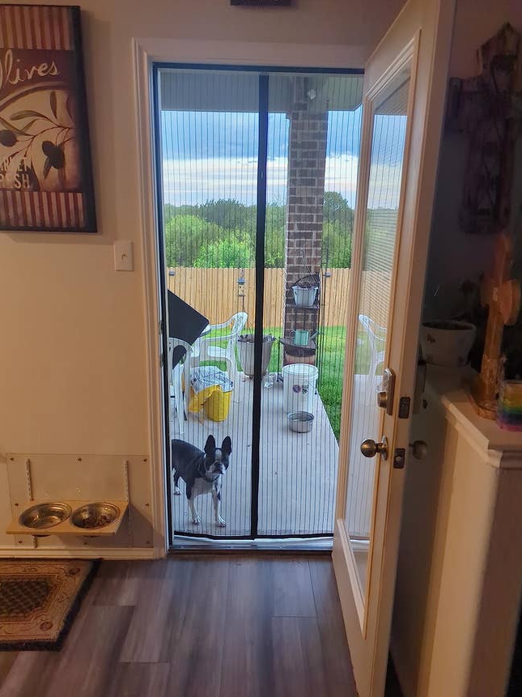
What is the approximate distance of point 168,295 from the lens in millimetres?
2085

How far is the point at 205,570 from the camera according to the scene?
2169mm

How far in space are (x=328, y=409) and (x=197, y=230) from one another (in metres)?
0.99

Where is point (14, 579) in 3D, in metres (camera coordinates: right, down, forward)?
(-1.02, 0.95, 2.06)

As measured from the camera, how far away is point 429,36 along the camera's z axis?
3.41 ft

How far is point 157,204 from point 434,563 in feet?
5.03

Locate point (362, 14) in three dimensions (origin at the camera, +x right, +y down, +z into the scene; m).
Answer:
(0.35, -1.15, 1.72)

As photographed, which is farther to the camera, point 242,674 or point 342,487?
point 342,487

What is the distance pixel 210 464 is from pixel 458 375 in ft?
4.11

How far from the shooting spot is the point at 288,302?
2.12 m

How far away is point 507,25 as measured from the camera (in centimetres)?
147

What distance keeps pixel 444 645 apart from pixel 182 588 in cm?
117

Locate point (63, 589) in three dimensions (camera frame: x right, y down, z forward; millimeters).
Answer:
(-797, 973, 2009)

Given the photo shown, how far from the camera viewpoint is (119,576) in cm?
212

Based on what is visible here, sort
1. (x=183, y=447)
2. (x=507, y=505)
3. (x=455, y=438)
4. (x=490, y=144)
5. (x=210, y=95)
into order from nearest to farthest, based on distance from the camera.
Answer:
(x=507, y=505) → (x=455, y=438) → (x=490, y=144) → (x=210, y=95) → (x=183, y=447)

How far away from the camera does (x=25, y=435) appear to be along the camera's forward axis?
2.10 m

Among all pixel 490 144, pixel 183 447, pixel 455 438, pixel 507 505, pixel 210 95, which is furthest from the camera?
pixel 183 447

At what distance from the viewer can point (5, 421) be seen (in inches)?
82.1

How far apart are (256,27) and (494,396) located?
1461 millimetres

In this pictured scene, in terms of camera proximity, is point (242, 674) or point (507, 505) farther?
point (242, 674)

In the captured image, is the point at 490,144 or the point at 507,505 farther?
the point at 490,144

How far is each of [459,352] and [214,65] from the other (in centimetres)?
135

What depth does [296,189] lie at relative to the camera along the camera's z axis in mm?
2003
